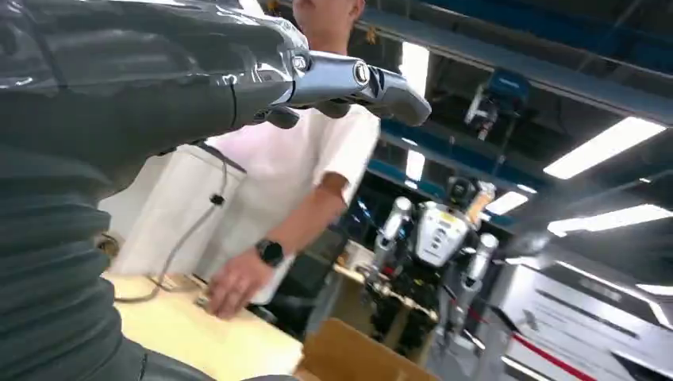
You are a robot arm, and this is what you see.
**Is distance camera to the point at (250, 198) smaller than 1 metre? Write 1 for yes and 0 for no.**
1

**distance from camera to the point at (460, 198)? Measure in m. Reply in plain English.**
From the viewpoint of this photo, the point at (460, 198) is 2.261 metres away.

